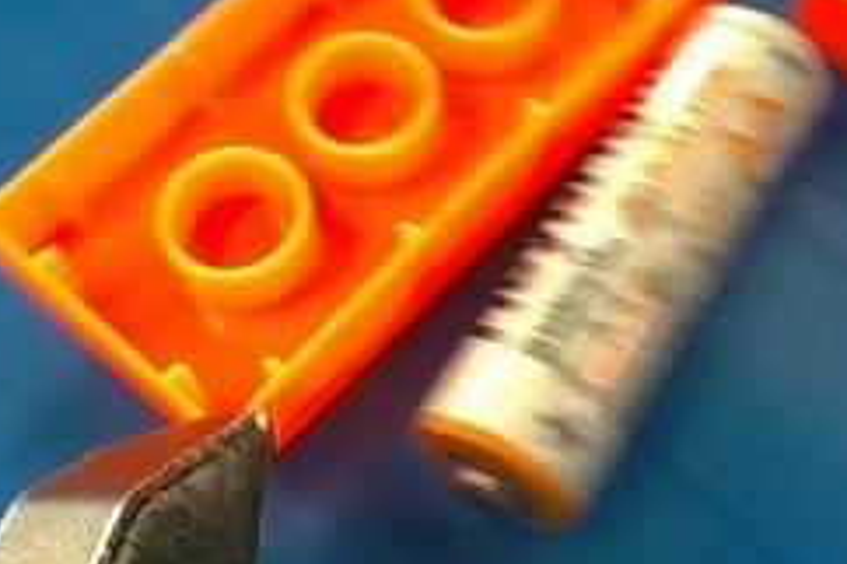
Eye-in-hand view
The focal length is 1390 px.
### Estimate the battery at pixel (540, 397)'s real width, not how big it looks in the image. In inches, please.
~0.6 in

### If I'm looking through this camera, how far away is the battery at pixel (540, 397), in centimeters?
~11.3 cm

